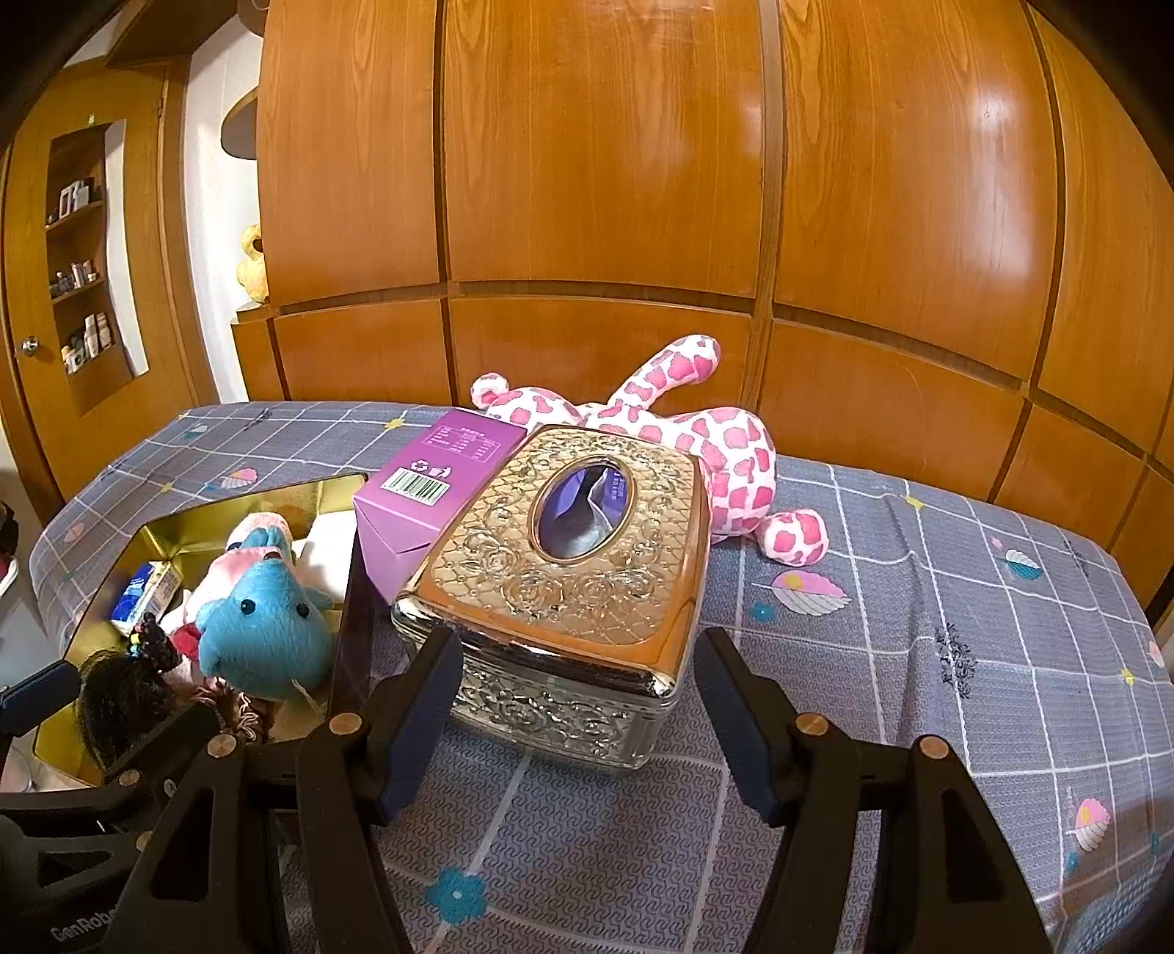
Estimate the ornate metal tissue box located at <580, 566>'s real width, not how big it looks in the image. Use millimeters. 113 millimeters
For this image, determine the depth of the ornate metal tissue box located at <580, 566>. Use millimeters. Its depth is about 178 millimeters.
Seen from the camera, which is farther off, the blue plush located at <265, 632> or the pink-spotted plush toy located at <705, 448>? My answer is the pink-spotted plush toy.
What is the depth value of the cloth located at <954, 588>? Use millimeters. Maybe 296 millimeters.
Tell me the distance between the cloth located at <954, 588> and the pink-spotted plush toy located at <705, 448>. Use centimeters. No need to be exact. That's roughly 28 centimeters.
